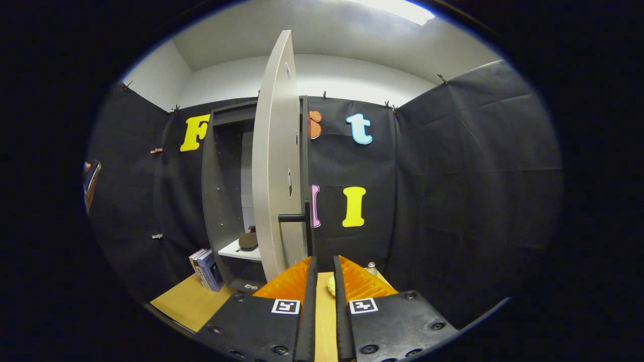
Input: Estimate depth: the surface at (215, 130). (in centimeters) No need to be exact. Don't use digits.
Output: fifty centimetres
Input: Which lies at a shorter distance from the camera: the surface at (186, 194) or the surface at (372, 236)?
Output: the surface at (186, 194)
Input: Distance of the surface at (340, 111) from the lens? (in centimeters) No need to be exact. Don't use digits.
Output: one hundred seventeen centimetres
